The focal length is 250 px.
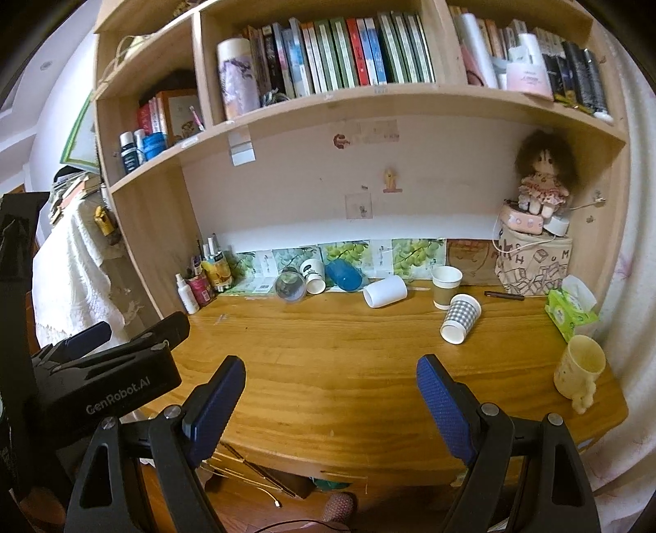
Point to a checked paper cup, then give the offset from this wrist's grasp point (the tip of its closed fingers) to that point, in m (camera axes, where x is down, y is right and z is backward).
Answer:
(461, 318), offset (0.018, 0.246, -0.307)

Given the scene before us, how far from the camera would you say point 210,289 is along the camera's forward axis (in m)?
0.758

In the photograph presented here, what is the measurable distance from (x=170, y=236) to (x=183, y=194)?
0.155 metres

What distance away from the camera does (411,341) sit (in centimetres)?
48.5

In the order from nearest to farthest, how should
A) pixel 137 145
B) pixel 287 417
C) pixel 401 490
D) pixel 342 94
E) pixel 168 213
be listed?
1. pixel 342 94
2. pixel 287 417
3. pixel 137 145
4. pixel 168 213
5. pixel 401 490

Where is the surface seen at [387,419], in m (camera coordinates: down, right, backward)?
(0.201, 0.086, -0.351)

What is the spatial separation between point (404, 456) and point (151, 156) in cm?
80.5

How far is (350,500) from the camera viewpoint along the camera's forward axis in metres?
0.694

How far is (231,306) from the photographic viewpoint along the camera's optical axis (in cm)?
70.9

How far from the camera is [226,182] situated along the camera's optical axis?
2.216ft

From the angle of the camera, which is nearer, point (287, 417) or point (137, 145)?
point (287, 417)

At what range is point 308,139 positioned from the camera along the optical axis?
1.867 ft

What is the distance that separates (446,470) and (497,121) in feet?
2.418

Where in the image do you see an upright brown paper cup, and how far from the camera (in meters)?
[446, 286], 0.507 meters

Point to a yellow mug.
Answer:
(579, 367)

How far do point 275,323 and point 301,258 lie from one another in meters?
0.240

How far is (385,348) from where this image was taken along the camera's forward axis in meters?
0.484

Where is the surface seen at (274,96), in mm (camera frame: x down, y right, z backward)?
(-323, -97, -326)

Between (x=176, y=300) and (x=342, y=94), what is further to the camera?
(x=176, y=300)

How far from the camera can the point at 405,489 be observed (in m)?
0.733
